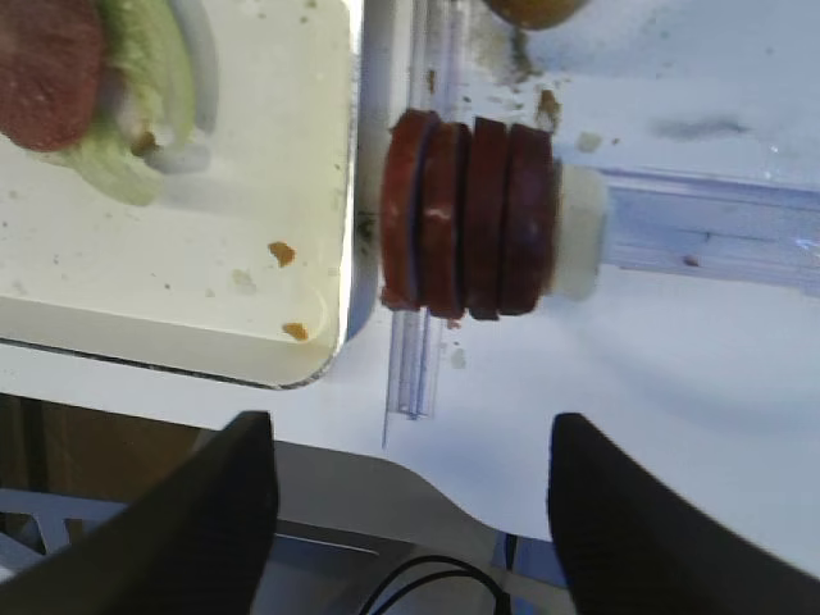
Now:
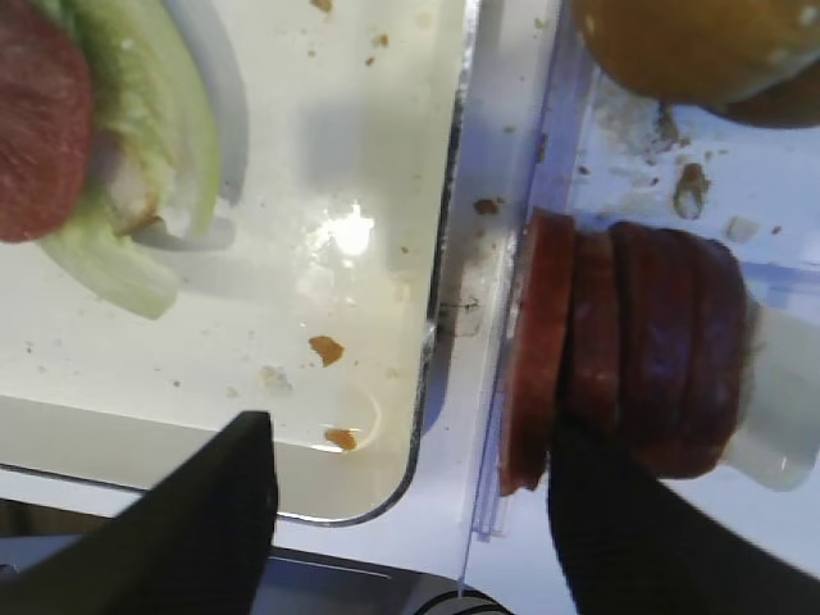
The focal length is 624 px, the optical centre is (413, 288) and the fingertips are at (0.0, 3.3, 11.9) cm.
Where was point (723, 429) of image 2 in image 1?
[540, 258]
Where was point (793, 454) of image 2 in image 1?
[584, 269]
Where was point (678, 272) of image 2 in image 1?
[501, 138]
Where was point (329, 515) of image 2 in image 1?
[280, 380]
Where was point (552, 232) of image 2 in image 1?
[413, 117]
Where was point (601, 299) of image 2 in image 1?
[442, 155]
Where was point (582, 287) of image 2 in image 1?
[430, 148]
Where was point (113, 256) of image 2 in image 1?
[117, 163]
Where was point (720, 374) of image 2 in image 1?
[532, 213]
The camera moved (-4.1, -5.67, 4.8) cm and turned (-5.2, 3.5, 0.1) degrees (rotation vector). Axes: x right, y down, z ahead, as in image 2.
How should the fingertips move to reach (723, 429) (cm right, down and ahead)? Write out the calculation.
Match in image 1: (540, 258)
Lens distortion: small
With the camera's turn undone = (540, 258) rotated by (5.2, -3.5, -0.1) degrees = (502, 201)
Shift in y = 201 − 429 = -228 px
Pixels from centre = 201 − 288 = -87 px
Depth = (focal length × move down − pixels from centre × move ahead) / shift = (624 × (-5.67) − (-87) × 4.8) / (-228) = (-3538.08 − (-417.6)) / (-228) = -3120.48 / (-228) = 13.7 cm
Right of the camera = (x − centre x) × depth / focal length = (723 − 413) × 13.7 / 624 = 6.8 cm
Down from the camera = (y − centre y) × depth / focal length = (429 − 288) × 13.7 / 624 = 3.1 cm
Offset = (right, down, depth) − fingertips = (6.8, 3.1, 13.7) − (0.0, 3.3, 11.9) = (6.8, -0.2, 1.8) cm
Would closing now pinch that exact spot? no
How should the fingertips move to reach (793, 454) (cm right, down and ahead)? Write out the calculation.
Match in image 1: (584, 269)
Lens distortion: small
With the camera's turn undone = (584, 269) rotated by (5.2, -3.5, -0.1) degrees = (545, 212)
Shift in x = 545 − 793 = -248 px
Pixels from centre = 545 − 413 = 132 px
Depth = (focal length × move right − pixels from centre × move ahead) / shift = (624 × (-4.1) − 132 × 4.8) / (-248) = (-2558.4 − 633.6) / (-248) = -3192 / (-248) = 12.9 cm
Right of the camera = (x − centre x) × depth / focal length = (793 − 413) × 12.9 / 624 = 7.9 cm
Down from the camera = (y − centre y) × depth / focal length = (454 − 288) × 12.9 / 624 = 3.4 cm
Offset = (right, down, depth) − fingertips = (7.9, 3.4, 12.9) − (0.0, 3.3, 11.9) = (7.9, 0.1, 1.0) cm
Would closing now pinch that exact spot? no
